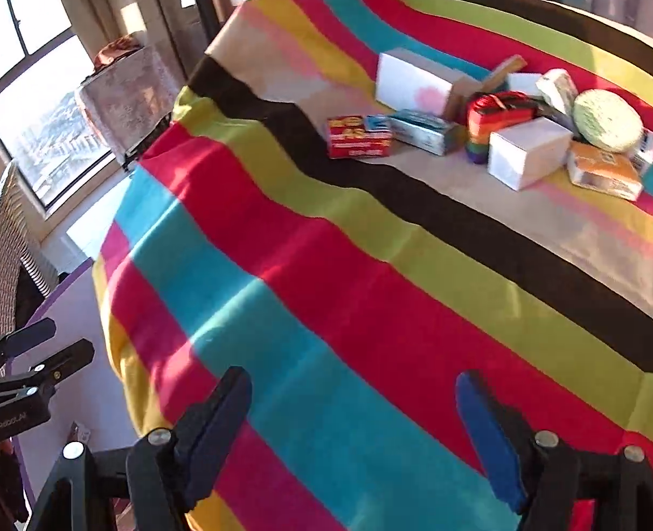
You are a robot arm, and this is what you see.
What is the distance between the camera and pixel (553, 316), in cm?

Pixel (553, 316) sits about 16.7 cm away.

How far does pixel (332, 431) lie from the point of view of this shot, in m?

Estimated at 0.157 m.

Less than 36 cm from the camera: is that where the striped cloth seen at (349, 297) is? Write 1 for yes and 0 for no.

1

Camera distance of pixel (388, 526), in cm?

Somewhere near 11.9 cm.

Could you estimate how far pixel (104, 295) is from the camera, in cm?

The camera is 25.1 cm from pixel (104, 295).

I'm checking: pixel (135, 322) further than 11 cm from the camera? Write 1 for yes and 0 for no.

1

